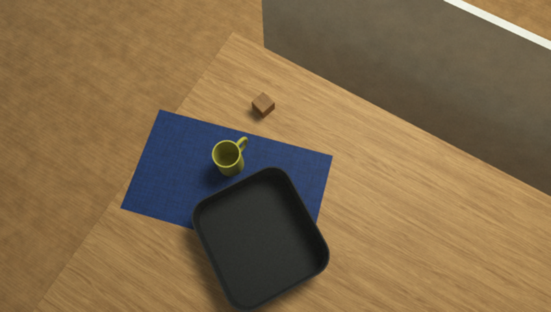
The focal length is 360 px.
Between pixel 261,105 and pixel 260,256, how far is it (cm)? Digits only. 38.9
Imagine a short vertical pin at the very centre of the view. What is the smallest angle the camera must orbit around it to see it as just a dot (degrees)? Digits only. 16
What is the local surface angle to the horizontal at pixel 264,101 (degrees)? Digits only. 0
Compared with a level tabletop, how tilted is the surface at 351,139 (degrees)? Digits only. 0
